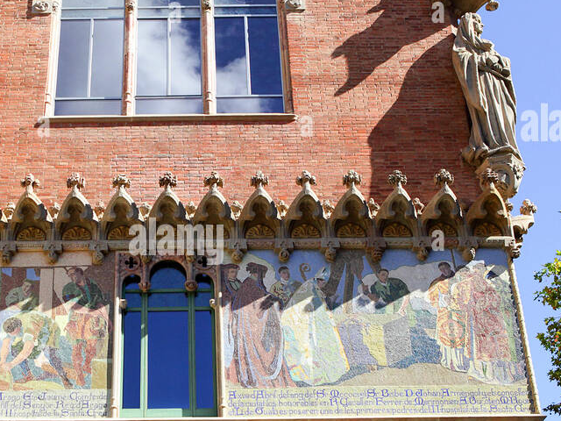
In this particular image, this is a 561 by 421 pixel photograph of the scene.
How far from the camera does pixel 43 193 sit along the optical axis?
13.3 m

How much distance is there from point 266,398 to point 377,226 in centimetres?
286

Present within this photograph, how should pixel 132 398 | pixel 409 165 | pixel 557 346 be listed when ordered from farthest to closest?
1. pixel 557 346
2. pixel 409 165
3. pixel 132 398

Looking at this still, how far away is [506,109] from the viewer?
14109 millimetres

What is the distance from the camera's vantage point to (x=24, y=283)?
40.7 feet

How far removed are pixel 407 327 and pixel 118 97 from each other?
5.55m

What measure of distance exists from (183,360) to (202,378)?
341mm

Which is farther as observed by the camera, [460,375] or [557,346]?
[557,346]

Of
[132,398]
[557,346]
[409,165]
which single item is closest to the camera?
[132,398]

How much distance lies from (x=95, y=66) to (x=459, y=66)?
5421 millimetres

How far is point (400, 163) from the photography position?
13951 mm

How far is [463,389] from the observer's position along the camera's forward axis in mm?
12108

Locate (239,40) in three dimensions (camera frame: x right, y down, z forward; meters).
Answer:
(-0.65, -2.65, 15.47)

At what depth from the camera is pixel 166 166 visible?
1370 centimetres

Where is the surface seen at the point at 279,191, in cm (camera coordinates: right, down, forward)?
(-2, -26, 1355)

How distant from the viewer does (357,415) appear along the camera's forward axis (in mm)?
11735

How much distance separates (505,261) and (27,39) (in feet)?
25.6

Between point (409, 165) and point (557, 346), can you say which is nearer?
point (409, 165)

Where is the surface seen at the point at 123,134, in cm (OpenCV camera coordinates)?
(-227, -110, 1402)

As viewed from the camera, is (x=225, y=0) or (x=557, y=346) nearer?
(x=225, y=0)

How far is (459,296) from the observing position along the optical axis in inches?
504

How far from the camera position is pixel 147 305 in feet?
40.9

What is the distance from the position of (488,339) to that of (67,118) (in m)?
6.61
